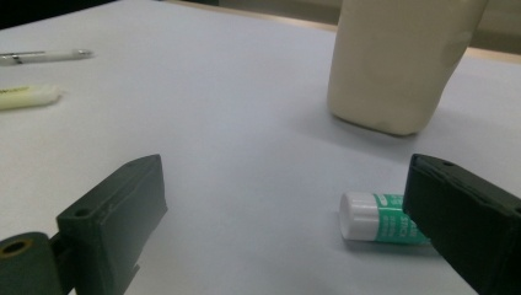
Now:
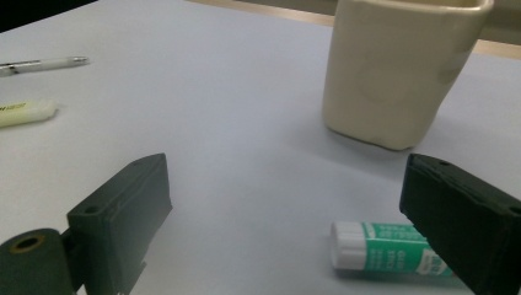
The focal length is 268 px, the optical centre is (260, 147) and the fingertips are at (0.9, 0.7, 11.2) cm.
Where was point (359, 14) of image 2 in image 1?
out of view
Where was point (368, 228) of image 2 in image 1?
[379, 196]
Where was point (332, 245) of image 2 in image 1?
[342, 217]
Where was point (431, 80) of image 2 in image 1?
[434, 62]
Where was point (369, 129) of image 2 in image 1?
[374, 114]
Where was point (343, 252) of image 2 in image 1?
[355, 219]
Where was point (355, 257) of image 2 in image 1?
[367, 225]
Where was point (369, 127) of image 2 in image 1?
[374, 111]
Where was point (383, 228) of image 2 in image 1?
[395, 197]
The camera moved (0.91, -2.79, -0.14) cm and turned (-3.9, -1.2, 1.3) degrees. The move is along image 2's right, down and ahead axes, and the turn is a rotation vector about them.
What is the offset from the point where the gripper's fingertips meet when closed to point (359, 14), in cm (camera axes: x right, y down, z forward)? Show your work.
Same point in image 1: out of view, so can't triangulate
Depth ≈ 15.9 cm
Right of the camera = (x − centre x) × depth / focal length = (359 − 260) × 15.9 / 268 = 5.9 cm
Down from the camera = (y − centre y) × depth / focal length = (14 − 147) × 15.9 / 268 = -7.9 cm
Offset = (right, down, depth) − fingertips = (5.9, -7.9, 15.9) − (0.9, 0.7, 11.2) = (5.0, -8.6, 4.7) cm
Between the fingers? no
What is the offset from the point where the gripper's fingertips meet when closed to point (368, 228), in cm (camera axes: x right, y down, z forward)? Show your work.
Same point in image 1: (379, 196)
Lens distortion: small
Without the rotation = (379, 196) rotated by (3.9, 1.2, -1.3) degrees = (385, 175)
Disparity in y = 175 − 228 = -53 px
Pixels from centre = 175 − 147 = 28 px
Depth = (focal length × move down − pixels from centre × move ahead) / disparity = (268 × (-2.79) − 28 × (-0.14)) / (-53) = (-747.72 − (-3.92)) / (-53) = -743.8 / (-53) = 14.0 cm
Right of the camera = (x − centre x) × depth / focal length = (368 − 260) × 14.0 / 268 = 5.6 cm
Down from the camera = (y − centre y) × depth / focal length = (228 − 147) × 14.0 / 268 = 4.2 cm
Offset = (right, down, depth) − fingertips = (5.6, 4.2, 14.0) − (0.9, 0.7, 11.2) = (4.7, 3.5, 2.8) cm
Between the fingers? no
